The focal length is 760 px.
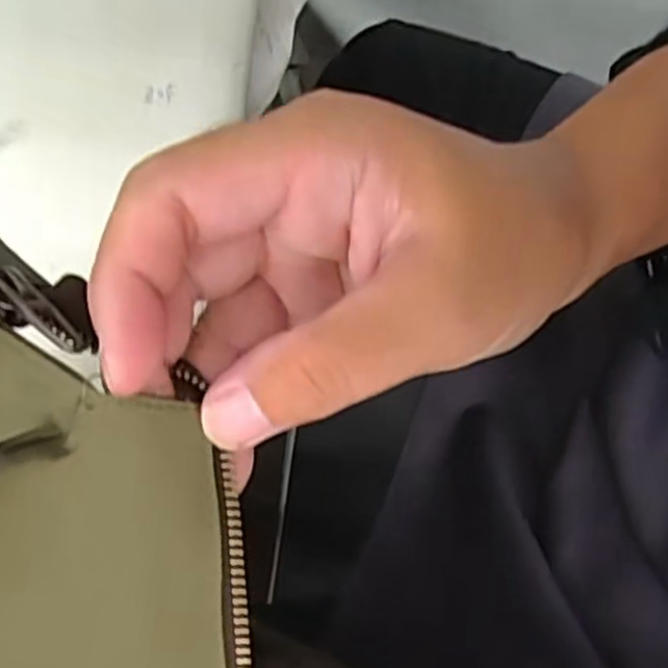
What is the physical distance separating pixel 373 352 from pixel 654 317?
0.533ft

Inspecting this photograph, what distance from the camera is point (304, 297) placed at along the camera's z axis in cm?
21.5

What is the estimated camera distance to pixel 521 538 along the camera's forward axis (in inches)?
17.33

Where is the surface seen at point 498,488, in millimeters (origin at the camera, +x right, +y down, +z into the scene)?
(104, 100, 461)

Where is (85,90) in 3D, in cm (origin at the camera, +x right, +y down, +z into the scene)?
(-11.3, -10.7, 37.5)

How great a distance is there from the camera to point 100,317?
168 millimetres

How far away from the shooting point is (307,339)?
0.18m

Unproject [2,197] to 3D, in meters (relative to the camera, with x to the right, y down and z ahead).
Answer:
(-0.146, -0.056, 0.354)

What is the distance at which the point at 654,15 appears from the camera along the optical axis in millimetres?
730

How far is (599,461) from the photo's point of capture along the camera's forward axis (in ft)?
1.43

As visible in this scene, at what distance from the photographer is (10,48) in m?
0.38

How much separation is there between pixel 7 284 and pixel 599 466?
0.35 meters

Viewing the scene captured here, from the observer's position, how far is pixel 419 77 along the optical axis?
597 mm

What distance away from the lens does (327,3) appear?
2.461ft
